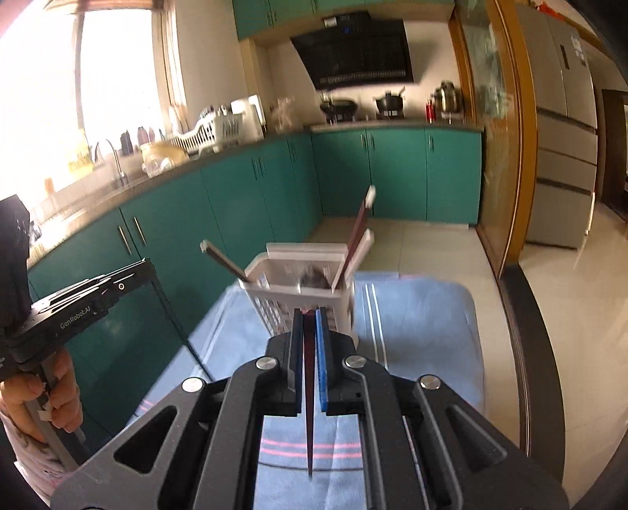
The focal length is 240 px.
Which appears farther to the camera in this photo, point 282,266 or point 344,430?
point 282,266

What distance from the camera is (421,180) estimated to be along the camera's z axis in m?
1.555

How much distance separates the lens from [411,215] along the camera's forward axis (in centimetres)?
173.4

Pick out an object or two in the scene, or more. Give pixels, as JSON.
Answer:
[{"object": "dark red chopstick", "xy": [309, 392]}]

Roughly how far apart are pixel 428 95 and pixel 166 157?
201.1cm

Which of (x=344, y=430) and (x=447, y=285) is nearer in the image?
(x=344, y=430)

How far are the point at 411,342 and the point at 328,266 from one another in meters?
0.192

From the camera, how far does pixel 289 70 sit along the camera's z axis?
5.962 feet

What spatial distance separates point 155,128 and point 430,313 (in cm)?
157.6

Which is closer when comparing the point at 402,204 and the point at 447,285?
the point at 447,285

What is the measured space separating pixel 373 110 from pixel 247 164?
54.05 inches

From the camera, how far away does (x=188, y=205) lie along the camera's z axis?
80.5 centimetres

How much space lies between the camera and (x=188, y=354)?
15.85 inches

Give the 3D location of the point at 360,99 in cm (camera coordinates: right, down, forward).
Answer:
(44.0, -136.4, 177.0)

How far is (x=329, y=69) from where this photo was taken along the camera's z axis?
1.603 metres

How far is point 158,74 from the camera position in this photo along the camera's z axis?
100.3cm

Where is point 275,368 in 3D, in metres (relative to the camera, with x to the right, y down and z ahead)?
(-0.012, 0.040, 0.079)

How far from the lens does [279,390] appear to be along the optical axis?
73mm
